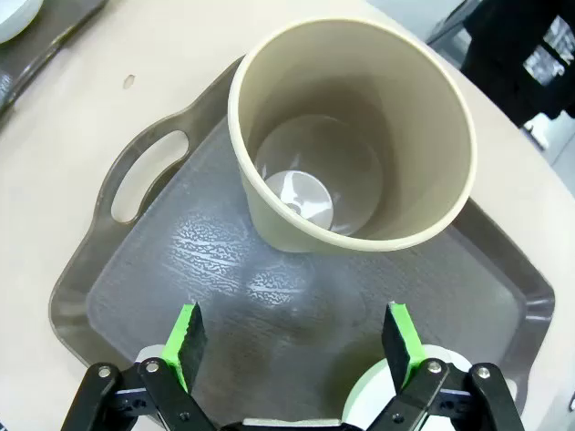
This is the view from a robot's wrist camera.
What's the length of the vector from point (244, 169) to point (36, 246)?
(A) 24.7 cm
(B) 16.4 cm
A
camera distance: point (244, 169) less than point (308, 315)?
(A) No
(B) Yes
B
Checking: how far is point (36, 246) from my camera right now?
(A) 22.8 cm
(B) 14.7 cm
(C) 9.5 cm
A
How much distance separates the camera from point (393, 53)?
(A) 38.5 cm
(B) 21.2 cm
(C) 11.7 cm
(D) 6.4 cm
C
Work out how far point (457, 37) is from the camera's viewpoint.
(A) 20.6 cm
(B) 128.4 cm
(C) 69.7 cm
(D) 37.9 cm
B
